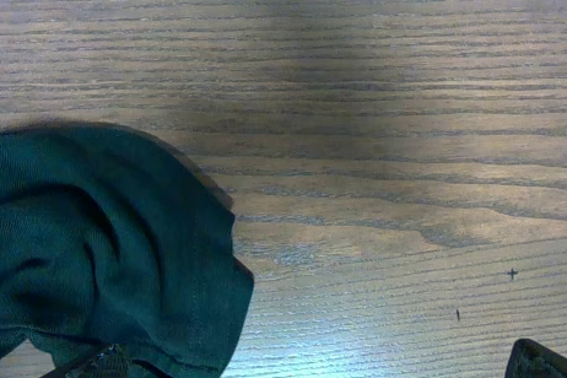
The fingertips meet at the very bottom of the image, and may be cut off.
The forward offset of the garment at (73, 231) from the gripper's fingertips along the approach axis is 8 cm.
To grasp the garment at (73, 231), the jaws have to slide left.
